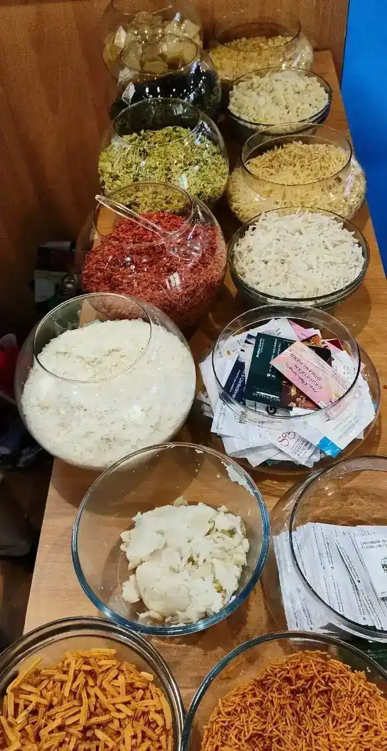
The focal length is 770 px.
How far away does the bowl filled with business cards seen at (287, 389) sit from the point where this was shot?
around 869 millimeters
From the camera, how far is the spot at pixel (152, 398)?
around 827 millimeters
Which object, the spot at pixel (70, 32) or the spot at pixel (76, 354), has more distance to the camera?
the spot at pixel (70, 32)
the depth at the clear glass bowl seen at (152, 493)?
around 869 millimeters
How far away from the viewer does the bowl of shredded red mixture seen at (156, 255) sit?
around 944 millimeters
So how far away from us is the spot at pixel (307, 520) in this picture?
around 821 millimeters
I'd like to know the distance between the clear glass bowl seen at (152, 493) and the bowl filled with business cards seen at (287, 389).
around 193 millimeters
